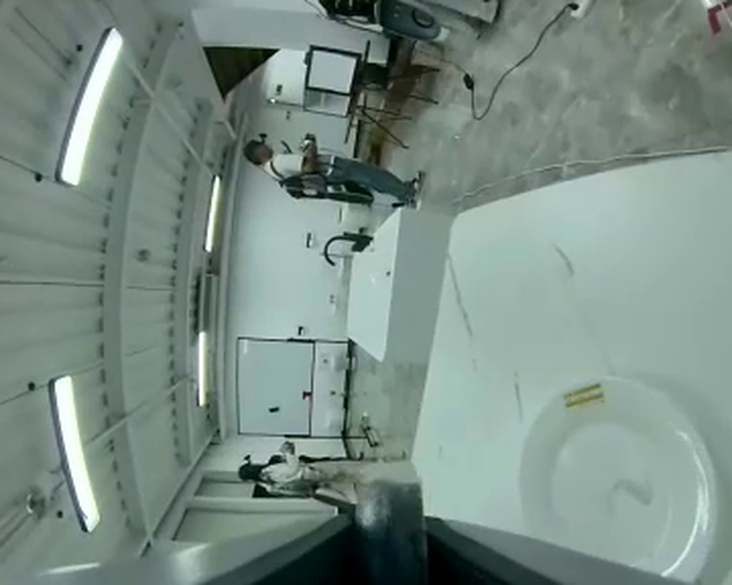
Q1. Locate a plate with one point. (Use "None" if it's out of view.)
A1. [625, 476]

